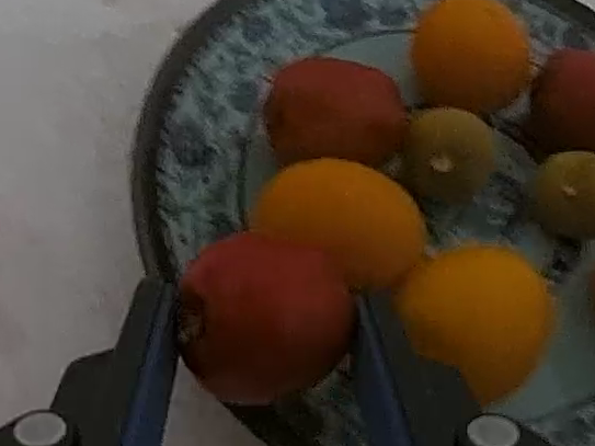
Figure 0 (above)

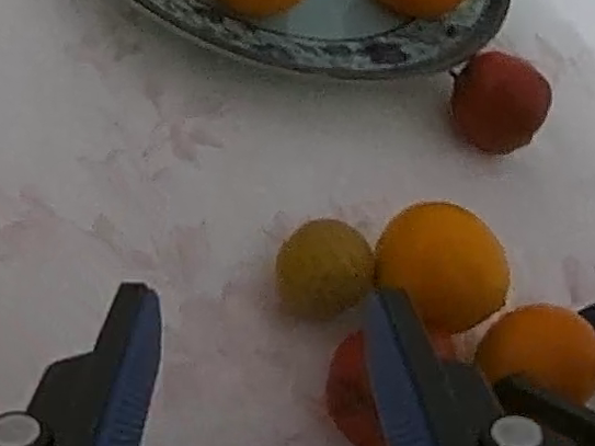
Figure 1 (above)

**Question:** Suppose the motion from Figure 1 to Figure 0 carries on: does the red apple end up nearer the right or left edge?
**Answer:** left

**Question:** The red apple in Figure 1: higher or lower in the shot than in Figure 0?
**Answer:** higher

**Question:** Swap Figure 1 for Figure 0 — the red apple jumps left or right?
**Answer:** left

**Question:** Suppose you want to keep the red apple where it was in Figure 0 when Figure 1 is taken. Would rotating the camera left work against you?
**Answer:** yes

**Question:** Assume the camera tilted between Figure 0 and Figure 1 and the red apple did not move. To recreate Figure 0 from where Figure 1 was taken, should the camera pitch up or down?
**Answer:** up

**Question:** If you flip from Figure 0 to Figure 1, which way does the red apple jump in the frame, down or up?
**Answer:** up

